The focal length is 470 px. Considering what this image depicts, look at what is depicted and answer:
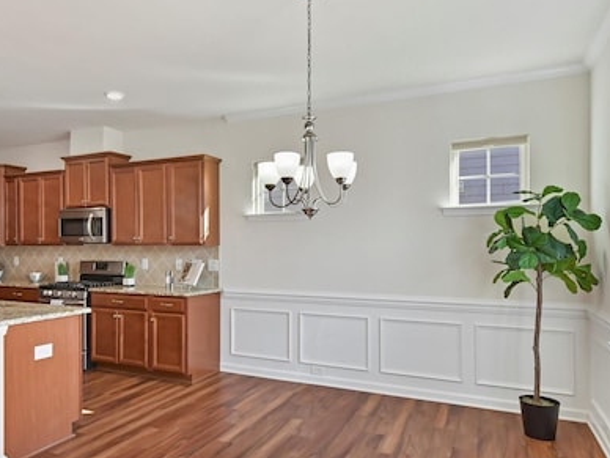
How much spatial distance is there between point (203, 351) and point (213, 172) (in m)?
1.89

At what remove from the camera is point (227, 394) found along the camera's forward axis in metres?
4.13

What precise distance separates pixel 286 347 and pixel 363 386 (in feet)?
2.76

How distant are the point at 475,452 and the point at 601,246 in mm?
1646

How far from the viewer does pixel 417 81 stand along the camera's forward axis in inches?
164

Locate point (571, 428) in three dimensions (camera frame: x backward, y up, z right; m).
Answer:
(-3.50, -1.45, 1.91)

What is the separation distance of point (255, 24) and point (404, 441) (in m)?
2.90

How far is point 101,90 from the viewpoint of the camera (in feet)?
13.7

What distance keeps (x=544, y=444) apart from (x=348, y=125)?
302cm

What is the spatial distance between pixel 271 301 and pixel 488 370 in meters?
2.07

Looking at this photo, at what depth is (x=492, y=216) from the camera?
159 inches

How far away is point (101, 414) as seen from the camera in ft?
11.5

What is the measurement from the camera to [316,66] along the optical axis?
377 cm

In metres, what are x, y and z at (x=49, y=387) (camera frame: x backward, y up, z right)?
(-2.91, -1.04, -1.67)

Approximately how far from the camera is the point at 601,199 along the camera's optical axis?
3439mm

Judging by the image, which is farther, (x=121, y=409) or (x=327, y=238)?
(x=327, y=238)

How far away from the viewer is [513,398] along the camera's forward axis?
3867 mm

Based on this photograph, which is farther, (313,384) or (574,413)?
(313,384)

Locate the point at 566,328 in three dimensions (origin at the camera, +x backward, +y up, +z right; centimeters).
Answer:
(-376, -77, 199)

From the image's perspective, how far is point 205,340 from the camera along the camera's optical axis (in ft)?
15.4

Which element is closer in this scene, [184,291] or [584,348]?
[584,348]
